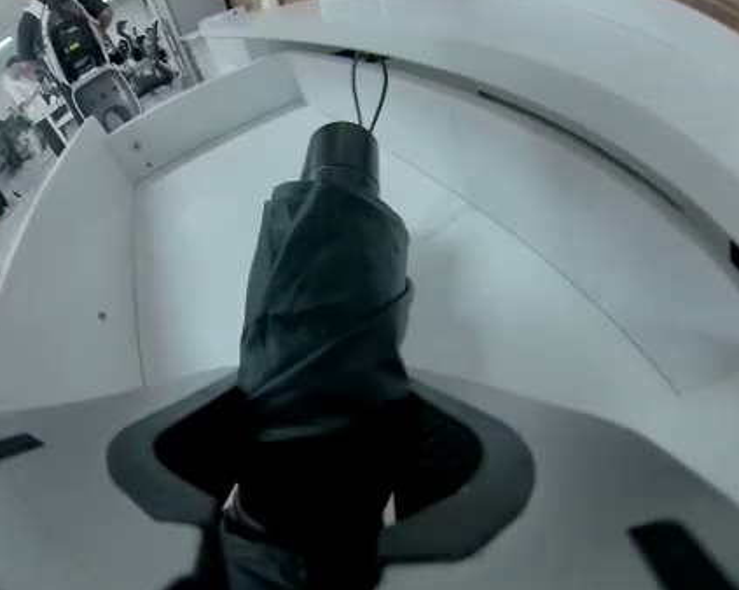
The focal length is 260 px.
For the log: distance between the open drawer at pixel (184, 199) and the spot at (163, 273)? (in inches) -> 3.8 in
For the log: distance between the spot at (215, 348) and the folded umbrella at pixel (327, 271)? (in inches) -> 4.8 in
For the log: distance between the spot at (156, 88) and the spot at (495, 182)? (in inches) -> 106.3 in
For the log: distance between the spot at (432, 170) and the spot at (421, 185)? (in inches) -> 0.6 in
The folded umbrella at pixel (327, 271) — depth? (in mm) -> 80 mm
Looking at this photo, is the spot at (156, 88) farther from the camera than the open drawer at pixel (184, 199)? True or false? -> true
